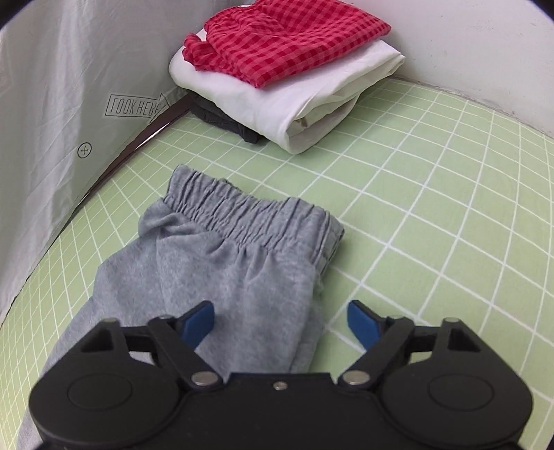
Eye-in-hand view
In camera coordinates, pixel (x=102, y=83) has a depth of 28.6 cm.
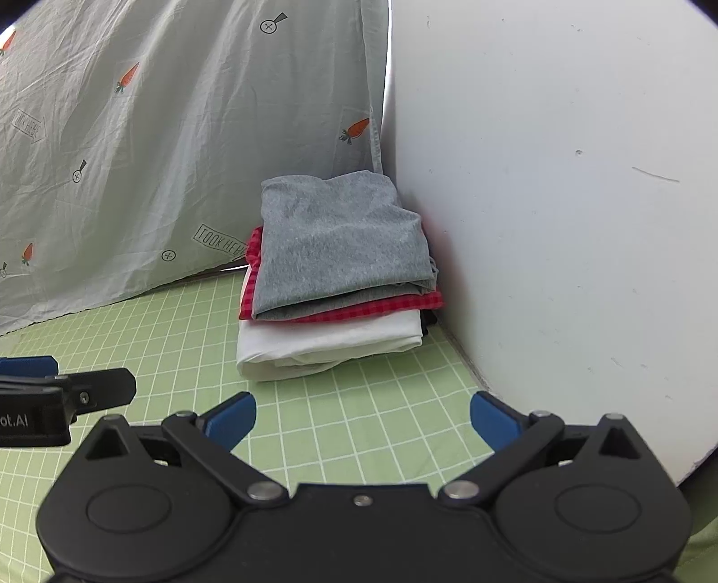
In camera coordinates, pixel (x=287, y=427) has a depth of 35.9 cm.
